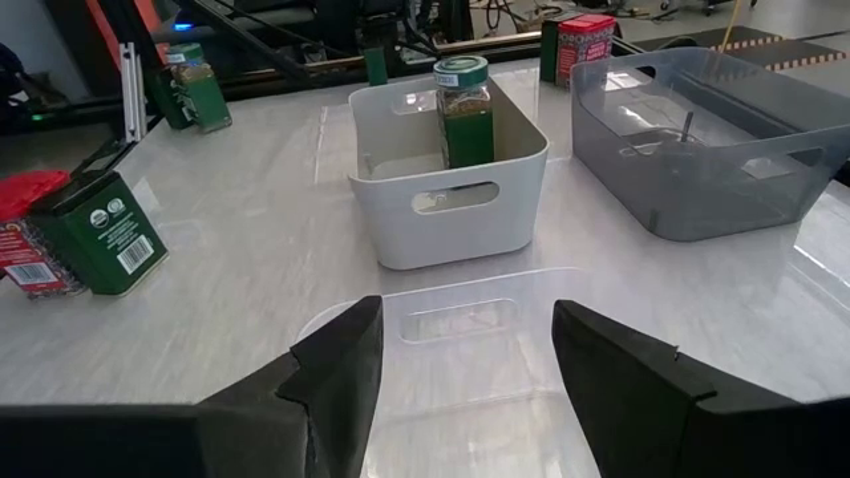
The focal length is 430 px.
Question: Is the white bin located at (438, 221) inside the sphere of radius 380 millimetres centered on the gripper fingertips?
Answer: Yes

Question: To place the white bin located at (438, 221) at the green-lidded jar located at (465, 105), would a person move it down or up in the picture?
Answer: Up

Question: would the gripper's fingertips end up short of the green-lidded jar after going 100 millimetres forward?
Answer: Yes

